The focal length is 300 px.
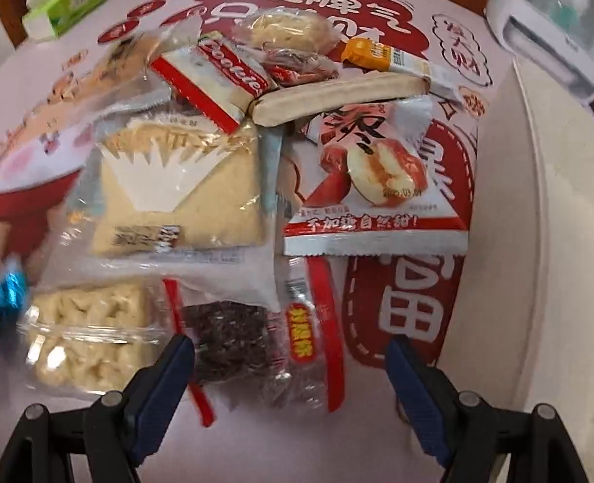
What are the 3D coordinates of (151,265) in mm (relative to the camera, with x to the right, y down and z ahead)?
(-81, 13, 151)

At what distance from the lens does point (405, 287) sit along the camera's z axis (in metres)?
0.17

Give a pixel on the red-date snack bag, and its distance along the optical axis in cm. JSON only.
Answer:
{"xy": [374, 179], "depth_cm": 13.4}

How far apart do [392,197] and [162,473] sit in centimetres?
19.4

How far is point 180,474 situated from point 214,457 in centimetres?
2.5

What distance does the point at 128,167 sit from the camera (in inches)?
5.90

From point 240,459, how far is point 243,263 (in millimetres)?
109

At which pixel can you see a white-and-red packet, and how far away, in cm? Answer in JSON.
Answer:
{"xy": [216, 78], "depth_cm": 15.9}

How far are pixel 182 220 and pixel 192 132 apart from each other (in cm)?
5.8

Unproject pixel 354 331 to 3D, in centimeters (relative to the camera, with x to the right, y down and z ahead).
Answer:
(3.2, 5.0, 16.0)

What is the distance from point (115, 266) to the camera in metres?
0.15

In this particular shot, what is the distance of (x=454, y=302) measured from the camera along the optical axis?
17.2cm

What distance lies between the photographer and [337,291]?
0.17 m

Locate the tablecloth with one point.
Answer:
(312, 1)

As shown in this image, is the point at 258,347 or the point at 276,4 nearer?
the point at 258,347

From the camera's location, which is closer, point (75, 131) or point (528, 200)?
point (528, 200)

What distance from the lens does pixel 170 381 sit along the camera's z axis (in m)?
0.08

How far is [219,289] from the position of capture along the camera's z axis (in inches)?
5.73

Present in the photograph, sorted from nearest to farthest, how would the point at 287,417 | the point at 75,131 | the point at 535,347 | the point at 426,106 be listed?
1. the point at 535,347
2. the point at 287,417
3. the point at 426,106
4. the point at 75,131

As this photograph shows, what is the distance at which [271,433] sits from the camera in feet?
0.44
